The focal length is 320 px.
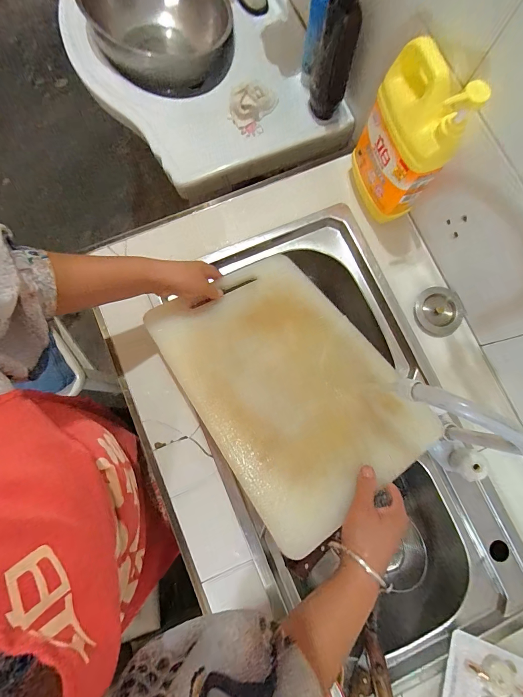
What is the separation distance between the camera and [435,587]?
0.577 meters

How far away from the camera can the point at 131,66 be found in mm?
659

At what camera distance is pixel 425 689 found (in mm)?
467

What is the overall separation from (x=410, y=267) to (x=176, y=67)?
2.045ft

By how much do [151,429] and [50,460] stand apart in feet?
0.943

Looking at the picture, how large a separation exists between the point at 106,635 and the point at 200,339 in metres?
0.326

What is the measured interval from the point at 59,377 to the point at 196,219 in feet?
1.869

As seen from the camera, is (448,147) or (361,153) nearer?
(448,147)

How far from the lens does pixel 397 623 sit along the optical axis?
0.566 m

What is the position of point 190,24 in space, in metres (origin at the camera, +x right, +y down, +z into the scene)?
(-0.163, -0.738, 0.730)

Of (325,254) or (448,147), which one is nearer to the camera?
(448,147)

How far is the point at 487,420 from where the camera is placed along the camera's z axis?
11.67 inches

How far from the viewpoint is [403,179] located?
0.479 m

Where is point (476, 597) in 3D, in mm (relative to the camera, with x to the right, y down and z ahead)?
(337, 390, 503)

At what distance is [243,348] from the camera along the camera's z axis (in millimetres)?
465

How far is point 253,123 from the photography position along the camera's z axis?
2.131 ft

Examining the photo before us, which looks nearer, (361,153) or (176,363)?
(176,363)

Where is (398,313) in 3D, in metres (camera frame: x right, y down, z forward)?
(0.242, -0.063, 0.567)

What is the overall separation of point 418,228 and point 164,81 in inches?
24.26

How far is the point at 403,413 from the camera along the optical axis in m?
0.457

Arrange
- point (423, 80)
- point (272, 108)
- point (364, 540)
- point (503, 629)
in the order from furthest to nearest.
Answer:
1. point (272, 108)
2. point (503, 629)
3. point (423, 80)
4. point (364, 540)

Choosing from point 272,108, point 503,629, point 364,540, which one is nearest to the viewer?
point 364,540

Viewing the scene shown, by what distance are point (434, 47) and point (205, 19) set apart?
59.5 centimetres
